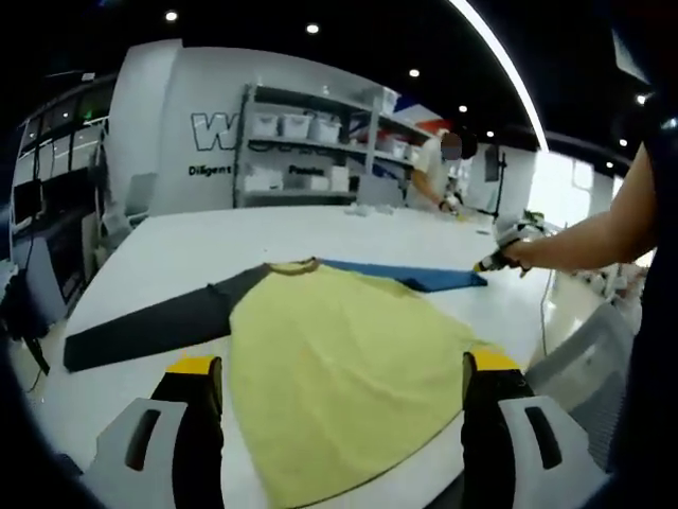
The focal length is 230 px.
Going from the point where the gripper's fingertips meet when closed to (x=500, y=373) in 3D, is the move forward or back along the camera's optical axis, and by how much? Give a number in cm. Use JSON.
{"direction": "back", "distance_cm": 5.4}

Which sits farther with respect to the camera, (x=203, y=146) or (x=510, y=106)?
(x=510, y=106)

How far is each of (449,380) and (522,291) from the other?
455mm

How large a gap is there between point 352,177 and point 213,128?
6.324ft

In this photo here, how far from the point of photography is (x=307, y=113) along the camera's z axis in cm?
254.0

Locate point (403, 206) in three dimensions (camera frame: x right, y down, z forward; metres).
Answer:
(0.477, -0.378, 1.745)

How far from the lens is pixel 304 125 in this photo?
6.566ft

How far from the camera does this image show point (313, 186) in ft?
8.08

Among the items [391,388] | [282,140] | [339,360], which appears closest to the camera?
[391,388]

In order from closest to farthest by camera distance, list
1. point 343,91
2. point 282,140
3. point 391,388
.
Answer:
point 391,388 → point 282,140 → point 343,91

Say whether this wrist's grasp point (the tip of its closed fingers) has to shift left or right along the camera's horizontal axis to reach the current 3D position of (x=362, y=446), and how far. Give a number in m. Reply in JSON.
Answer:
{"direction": "right", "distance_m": 0.020}

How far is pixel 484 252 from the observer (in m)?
0.79

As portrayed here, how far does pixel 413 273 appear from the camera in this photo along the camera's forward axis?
53.2 cm

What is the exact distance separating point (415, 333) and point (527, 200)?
222.52 inches

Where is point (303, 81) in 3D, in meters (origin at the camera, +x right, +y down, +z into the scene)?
(-0.530, -2.265, 2.300)

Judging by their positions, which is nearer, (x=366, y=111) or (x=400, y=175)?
(x=366, y=111)

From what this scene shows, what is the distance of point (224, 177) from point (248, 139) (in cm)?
76.1

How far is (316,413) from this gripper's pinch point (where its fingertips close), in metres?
0.13

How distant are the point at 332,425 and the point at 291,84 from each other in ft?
10.47

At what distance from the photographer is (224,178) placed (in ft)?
7.46

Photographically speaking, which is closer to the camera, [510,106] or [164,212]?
[164,212]

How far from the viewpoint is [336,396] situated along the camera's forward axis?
0.676ft

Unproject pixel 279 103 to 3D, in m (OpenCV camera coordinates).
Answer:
(-0.783, -1.814, 2.213)

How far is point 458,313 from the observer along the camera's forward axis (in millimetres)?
380

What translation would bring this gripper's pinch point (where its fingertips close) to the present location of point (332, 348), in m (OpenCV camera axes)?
(-0.013, 0.073, 0.152)

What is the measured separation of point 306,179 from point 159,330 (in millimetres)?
2541

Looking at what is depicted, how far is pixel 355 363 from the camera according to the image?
0.26 metres
